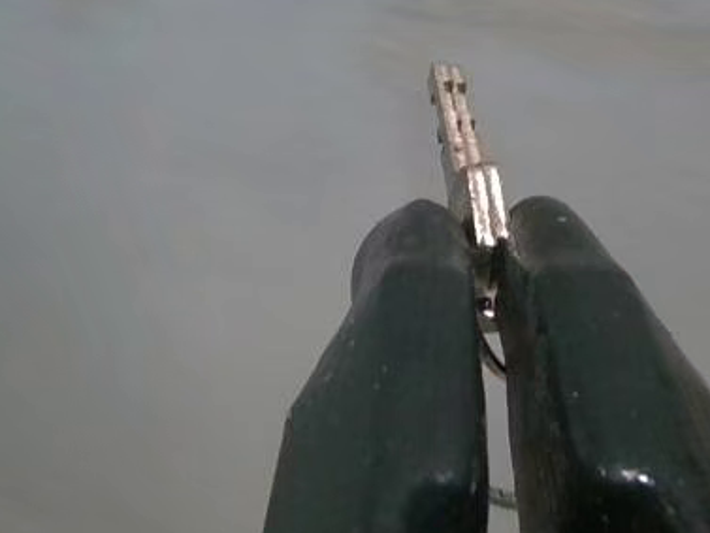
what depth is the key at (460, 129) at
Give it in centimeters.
About 10.8 cm

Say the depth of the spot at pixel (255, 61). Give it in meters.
About 0.393 m

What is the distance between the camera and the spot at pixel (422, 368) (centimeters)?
About 6.5 cm

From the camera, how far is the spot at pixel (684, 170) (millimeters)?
About 316 mm

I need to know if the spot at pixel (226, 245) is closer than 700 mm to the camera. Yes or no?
Yes

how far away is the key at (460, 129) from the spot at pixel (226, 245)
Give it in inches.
About 15.3 in

